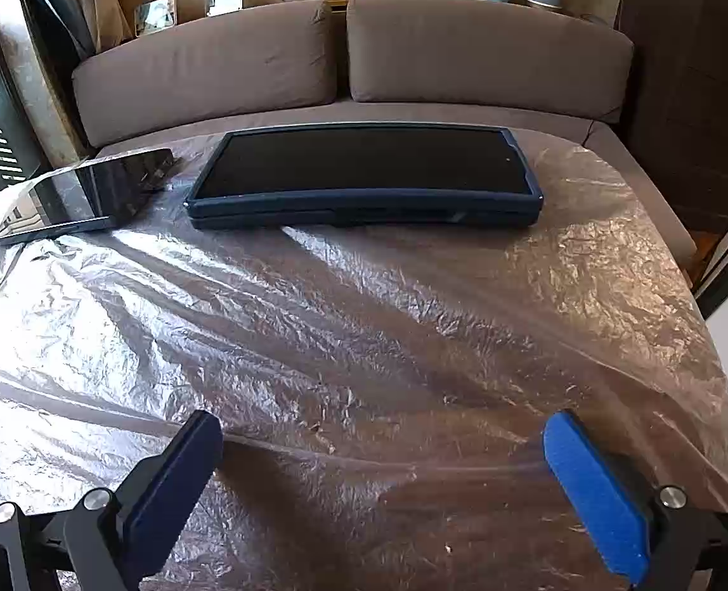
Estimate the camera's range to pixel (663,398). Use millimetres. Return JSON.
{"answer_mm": 105}

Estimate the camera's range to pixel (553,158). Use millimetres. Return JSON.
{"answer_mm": 198}

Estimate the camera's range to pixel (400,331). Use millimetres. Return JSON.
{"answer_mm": 130}

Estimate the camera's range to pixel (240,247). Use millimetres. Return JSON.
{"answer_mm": 158}

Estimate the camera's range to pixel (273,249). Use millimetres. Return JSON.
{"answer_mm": 156}

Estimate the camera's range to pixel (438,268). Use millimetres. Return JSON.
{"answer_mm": 146}

